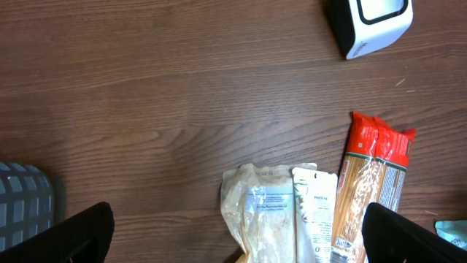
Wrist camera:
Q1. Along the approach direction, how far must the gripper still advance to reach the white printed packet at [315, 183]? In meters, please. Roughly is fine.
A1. It's 0.20 meters.

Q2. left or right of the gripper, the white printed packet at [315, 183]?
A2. Right.

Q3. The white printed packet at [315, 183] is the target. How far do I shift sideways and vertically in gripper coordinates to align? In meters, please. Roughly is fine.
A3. Shift 0.12 meters to the right and 0.14 meters down.

